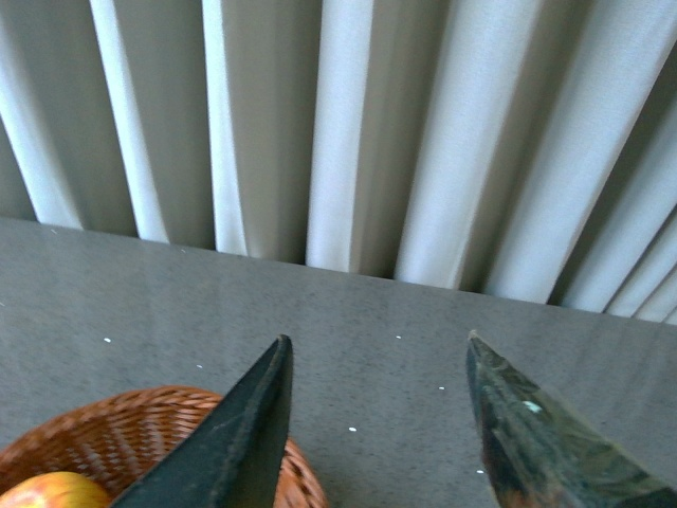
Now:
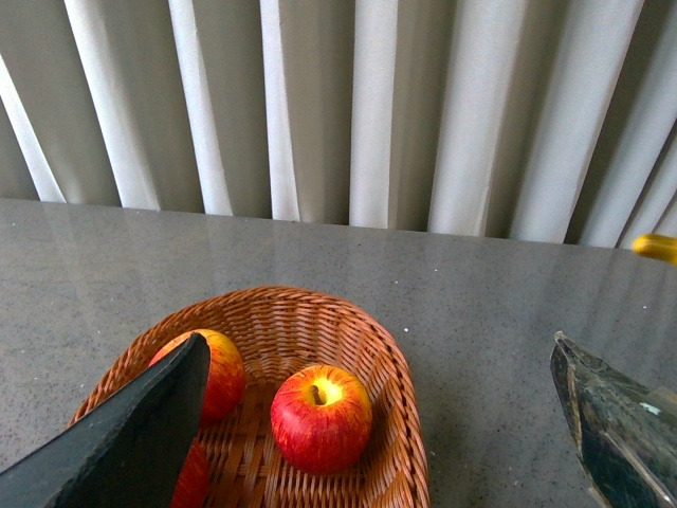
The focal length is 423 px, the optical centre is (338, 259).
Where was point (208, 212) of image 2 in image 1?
[141, 236]
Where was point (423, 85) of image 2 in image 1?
[399, 114]
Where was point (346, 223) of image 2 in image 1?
[301, 262]
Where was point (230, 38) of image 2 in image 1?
[165, 35]
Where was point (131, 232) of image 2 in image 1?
[40, 257]
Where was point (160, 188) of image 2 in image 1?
[83, 204]
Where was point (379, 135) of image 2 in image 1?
[342, 170]
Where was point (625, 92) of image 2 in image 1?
[635, 145]
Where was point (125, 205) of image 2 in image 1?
[40, 220]
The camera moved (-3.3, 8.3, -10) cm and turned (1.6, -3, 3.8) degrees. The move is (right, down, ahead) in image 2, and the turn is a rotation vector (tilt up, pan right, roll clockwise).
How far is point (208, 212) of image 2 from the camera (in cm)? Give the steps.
In image 1: (141, 236)
Lens distortion: small
With the camera's turn undone = (141, 236) rotated by (-1.6, 3, -3.8) degrees = (167, 260)
Parallax in y = 260 - 212 = 48 px
Pixels from centre = 260 - 259 = 1 px
Depth = (focal length · move down - pixels from centre · move ahead) / parallax = (423 · 8.3 - 1 · (-10)) / 48 = (3510.9 - (-10)) / 48 = 3520.9 / 48 = 73.4 cm
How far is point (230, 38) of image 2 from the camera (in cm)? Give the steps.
In image 1: (165, 35)
Lens distortion: small
With the camera's turn undone = (165, 35) rotated by (-1.6, 3, -3.8) degrees = (179, 65)
Parallax in x = 179 - 230 = -51 px
Pixels from centre = 179 - 338 = -159 px
Depth = (focal length · move right - pixels from centre · move ahead) / parallax = (423 · (-3.3) - (-159) · (-10)) / (-51) = (-1395.9 - 1590) / (-51) = -2985.9 / (-51) = 58.5 cm
